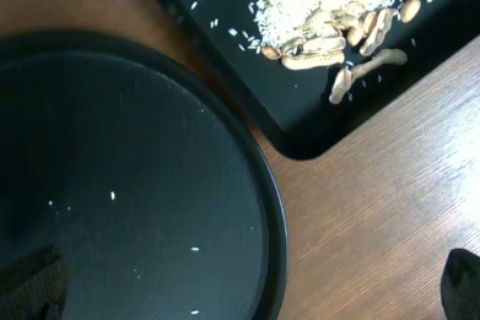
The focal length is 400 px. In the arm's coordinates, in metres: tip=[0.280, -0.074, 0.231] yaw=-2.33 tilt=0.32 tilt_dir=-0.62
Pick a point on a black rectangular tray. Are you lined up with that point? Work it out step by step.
Black rectangular tray: pixel (281, 95)
Going straight down, the gripper lands at: (266, 137)
Error right in the picture ≈ 0.012 m
Error up in the picture ≈ 0.032 m
Picture right, in the arm's axes = (cos(yaw), sin(yaw)) = (cos(-2.33), sin(-2.33)) = (-0.688, -0.725)
Picture up, in the arm's axes = (-sin(yaw), cos(yaw)) = (0.725, -0.688)
Move = error right × picture right + error up × picture up = 0.012 × (-0.688, -0.725) + 0.032 × (0.725, -0.688) = (0.015, -0.031) m
New position = tip + move = (0.280, -0.074) + (0.015, -0.031) = (0.295, -0.105) m
Length of the move = √(0.015² + (-0.031)²) = 0.034 m
Lined up (within 0.02 m)? 0.034 ≥ 0.02, so no
